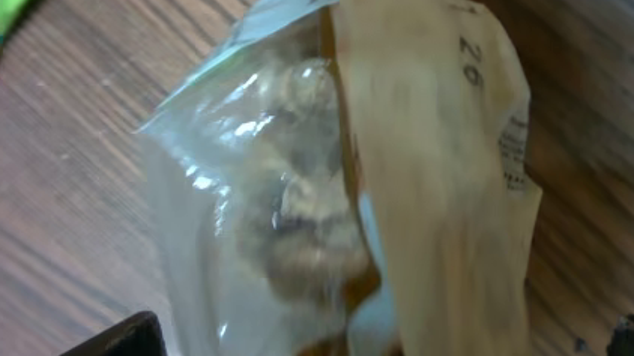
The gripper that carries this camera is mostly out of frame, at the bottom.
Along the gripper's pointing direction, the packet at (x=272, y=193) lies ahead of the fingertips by 2 cm.
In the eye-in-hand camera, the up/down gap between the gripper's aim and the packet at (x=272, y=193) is 2 cm up.
